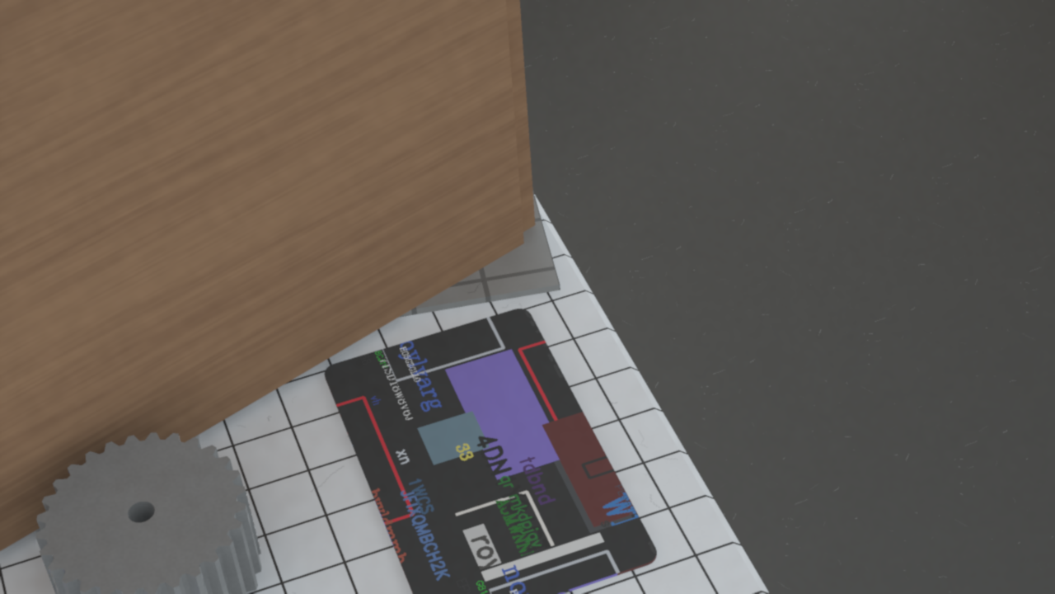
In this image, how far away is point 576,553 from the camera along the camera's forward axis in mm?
419

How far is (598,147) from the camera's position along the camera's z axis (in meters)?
1.96

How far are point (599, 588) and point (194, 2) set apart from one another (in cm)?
15.2

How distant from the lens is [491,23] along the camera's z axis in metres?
0.44

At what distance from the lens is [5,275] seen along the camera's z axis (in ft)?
1.26

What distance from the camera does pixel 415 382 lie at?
0.46 m

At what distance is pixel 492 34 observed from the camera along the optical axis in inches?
17.27

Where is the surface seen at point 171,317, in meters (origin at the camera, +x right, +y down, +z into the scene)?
(-0.080, 0.005, 0.421)

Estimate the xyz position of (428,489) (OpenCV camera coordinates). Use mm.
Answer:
(-23, 44, 434)

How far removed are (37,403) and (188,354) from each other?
0.04 metres

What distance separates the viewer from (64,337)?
1.325 feet

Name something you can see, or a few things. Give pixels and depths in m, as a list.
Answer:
- card (486, 464): 0.439 m

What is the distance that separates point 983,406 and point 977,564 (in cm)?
17.7

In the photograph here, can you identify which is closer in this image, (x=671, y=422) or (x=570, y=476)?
(x=570, y=476)

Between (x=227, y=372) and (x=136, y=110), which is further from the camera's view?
(x=227, y=372)

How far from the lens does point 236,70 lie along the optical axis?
0.39 metres

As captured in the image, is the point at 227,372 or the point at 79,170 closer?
the point at 79,170

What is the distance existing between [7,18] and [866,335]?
1.46 m
